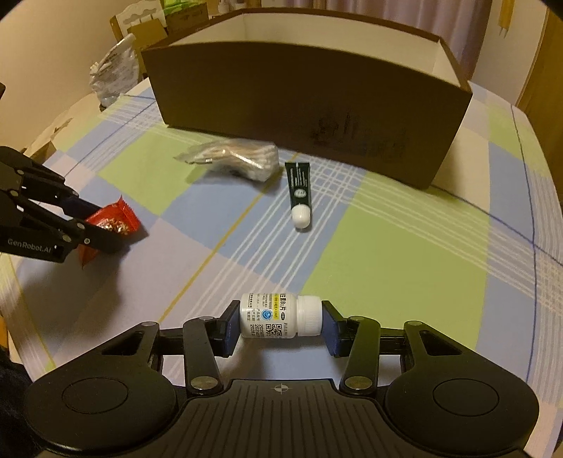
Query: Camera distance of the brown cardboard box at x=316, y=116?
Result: 22.4 cm
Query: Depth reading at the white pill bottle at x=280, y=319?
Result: 12.7 cm
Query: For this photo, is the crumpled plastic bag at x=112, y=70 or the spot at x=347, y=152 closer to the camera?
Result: The spot at x=347, y=152
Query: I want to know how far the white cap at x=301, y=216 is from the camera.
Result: 20.8 cm
